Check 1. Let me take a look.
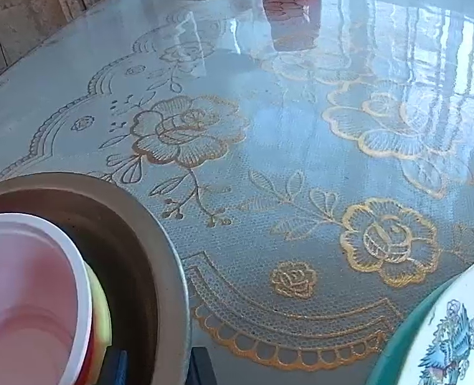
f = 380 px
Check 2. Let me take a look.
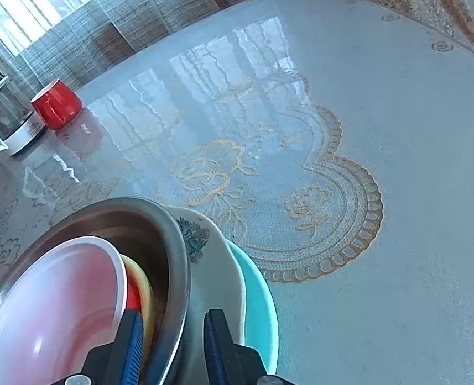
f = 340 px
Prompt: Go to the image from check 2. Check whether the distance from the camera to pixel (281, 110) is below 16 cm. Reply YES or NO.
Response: NO

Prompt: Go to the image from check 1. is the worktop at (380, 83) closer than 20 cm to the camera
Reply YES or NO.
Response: NO

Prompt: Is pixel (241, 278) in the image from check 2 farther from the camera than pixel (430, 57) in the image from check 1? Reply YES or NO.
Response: NO

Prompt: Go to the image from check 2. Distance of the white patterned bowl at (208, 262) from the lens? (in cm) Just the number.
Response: 16.3

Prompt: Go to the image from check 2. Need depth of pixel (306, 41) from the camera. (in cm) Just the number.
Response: 43.4

